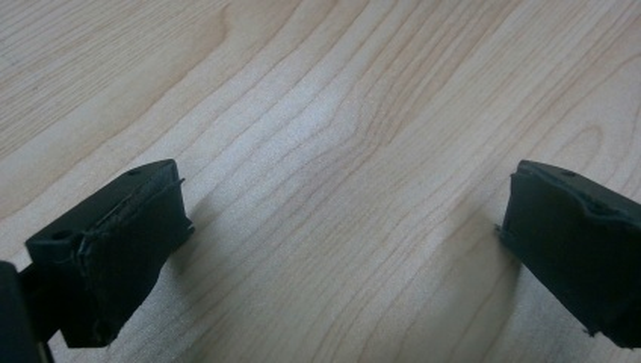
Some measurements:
Q1. I need the actual distance from pixel column 165, row 106 to pixel column 132, row 61, not the on-screen one. Give it in mm.
A1. 25 mm

Q2. How much is the distance from pixel column 460, row 59 to pixel column 430, row 167? Give it in mm.
A2. 47 mm

Q3. Say the depth of pixel column 541, row 250. Give it in mm.
A3. 74 mm

Q4. Is the camera closer to pixel column 460, row 59 than to pixel column 484, row 220? True or false?
A4. false

